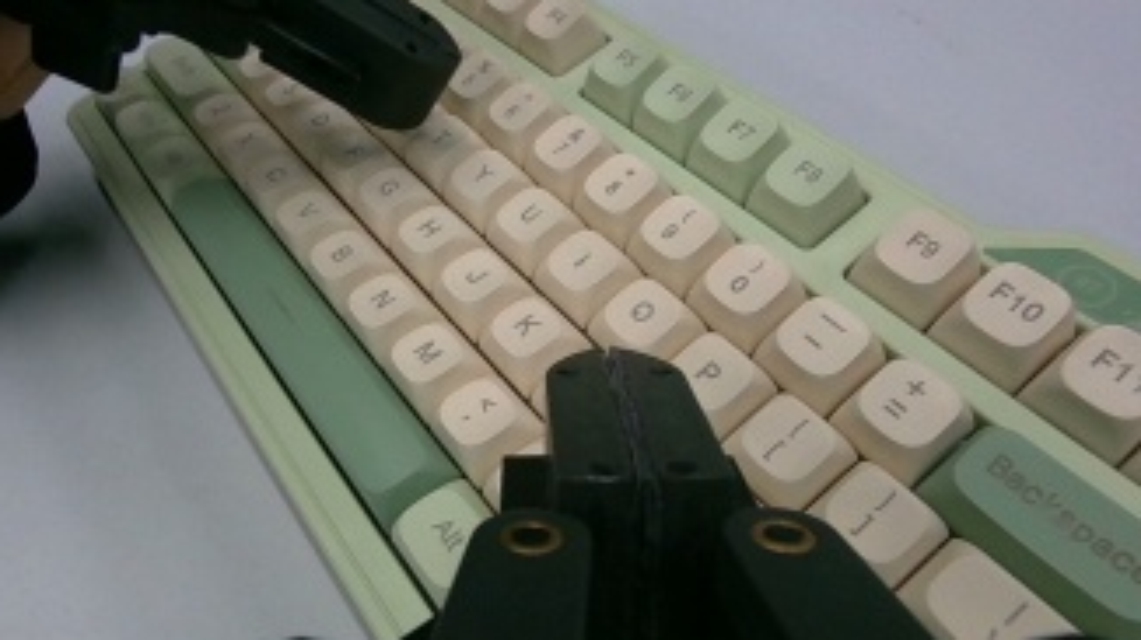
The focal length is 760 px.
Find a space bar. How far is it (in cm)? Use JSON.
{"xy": [379, 442], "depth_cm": 14.6}
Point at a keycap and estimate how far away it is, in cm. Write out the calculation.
Location: (1100, 564)
Edge pixels: (1026, 583), (1098, 488)
Size in pixels = √((1098 - 1026)² + (583 - 488)²) = 119 px
Actual size ≈ 1.8 cm
Depth = focal length · actual size / size in pixels = 760 · 1.8 / 119 = 11.5 cm
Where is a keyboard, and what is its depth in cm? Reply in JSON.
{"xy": [978, 393], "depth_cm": 13.5}
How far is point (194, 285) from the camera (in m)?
0.185
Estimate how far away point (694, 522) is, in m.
0.073
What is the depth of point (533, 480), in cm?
8.7
